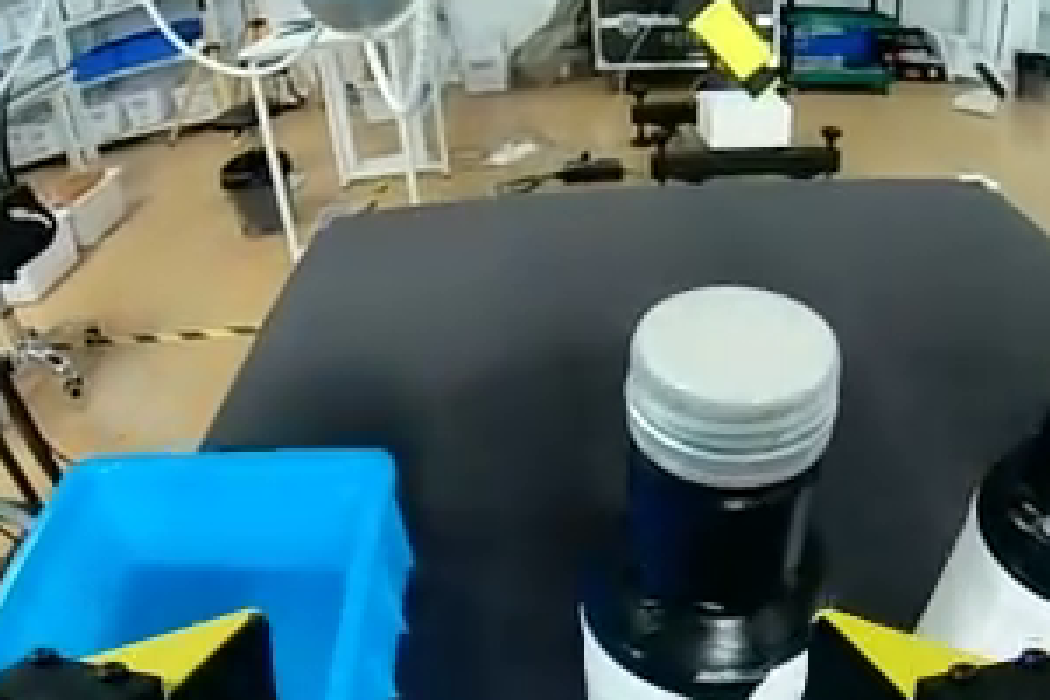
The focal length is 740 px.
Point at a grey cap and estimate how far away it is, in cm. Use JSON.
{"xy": [733, 369], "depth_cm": 12.6}
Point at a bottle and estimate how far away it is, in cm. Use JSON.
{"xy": [708, 596], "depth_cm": 14.7}
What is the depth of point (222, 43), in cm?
356.0
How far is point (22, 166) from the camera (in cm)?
355.0
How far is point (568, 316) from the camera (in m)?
0.516
